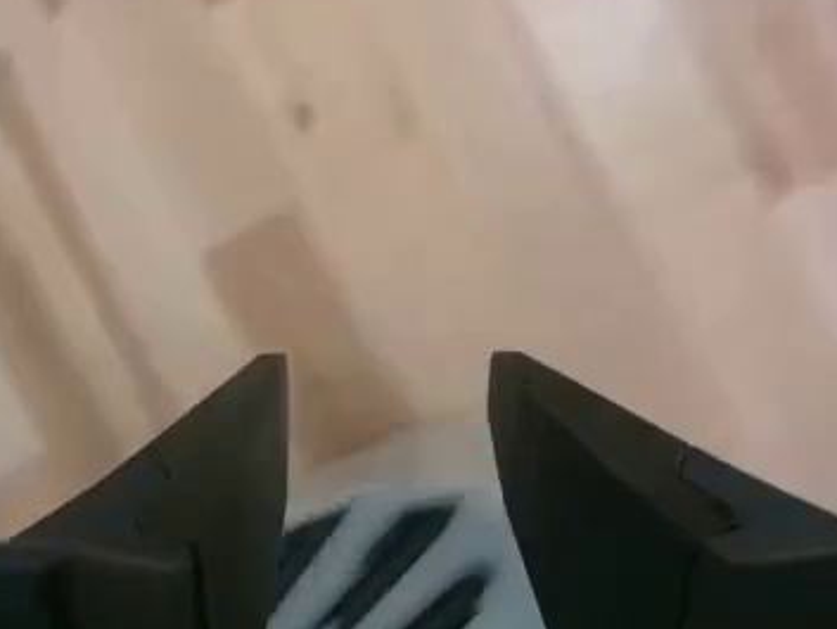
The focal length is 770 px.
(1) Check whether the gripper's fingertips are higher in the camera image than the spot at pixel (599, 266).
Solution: No.
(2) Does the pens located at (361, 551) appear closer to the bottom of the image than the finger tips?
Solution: Yes.
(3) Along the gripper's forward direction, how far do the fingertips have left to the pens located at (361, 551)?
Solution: 120 mm along the approach axis.
